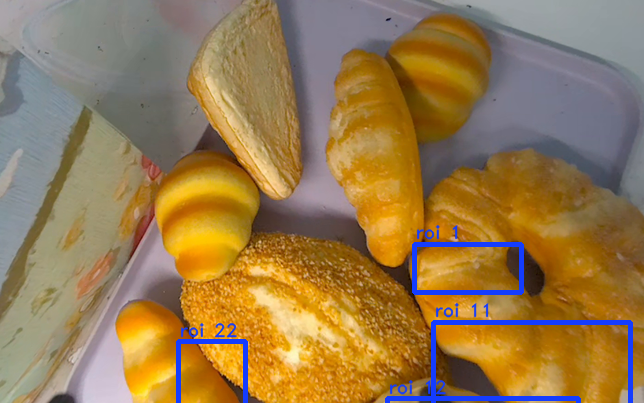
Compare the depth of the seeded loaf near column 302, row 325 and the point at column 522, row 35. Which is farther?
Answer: the point at column 522, row 35
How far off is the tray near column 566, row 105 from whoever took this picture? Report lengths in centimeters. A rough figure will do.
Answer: 36 cm
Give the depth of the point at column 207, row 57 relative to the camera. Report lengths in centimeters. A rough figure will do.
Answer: 28 cm
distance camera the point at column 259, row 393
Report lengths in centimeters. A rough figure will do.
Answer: 29 cm
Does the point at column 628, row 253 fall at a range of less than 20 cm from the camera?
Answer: no
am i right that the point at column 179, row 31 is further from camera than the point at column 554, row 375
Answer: yes
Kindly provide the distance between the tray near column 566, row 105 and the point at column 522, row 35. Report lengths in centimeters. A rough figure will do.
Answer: 6 cm
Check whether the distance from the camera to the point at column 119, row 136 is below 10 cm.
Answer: no
